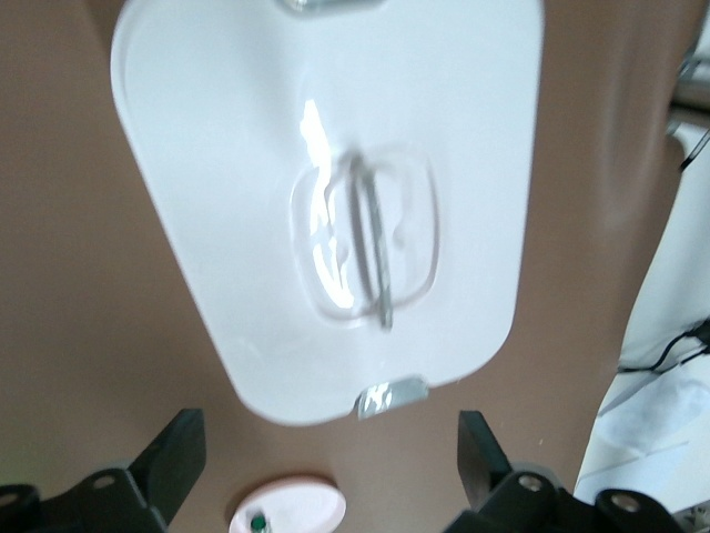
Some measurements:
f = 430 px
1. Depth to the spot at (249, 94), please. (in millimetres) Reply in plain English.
Approximately 220 millimeters.
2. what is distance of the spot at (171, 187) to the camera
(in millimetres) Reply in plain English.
It's about 234 millimeters away.
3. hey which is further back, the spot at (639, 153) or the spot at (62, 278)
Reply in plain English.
The spot at (639, 153) is the more distant one.
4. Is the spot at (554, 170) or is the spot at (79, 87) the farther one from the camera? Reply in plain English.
The spot at (554, 170) is further.
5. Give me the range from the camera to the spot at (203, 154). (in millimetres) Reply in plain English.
The spot at (203, 154) sits about 230 millimeters away.
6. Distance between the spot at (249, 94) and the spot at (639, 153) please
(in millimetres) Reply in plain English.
Looks like 481 millimeters.
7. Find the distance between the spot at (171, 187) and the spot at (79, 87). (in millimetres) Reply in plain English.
Estimated: 170 millimeters.
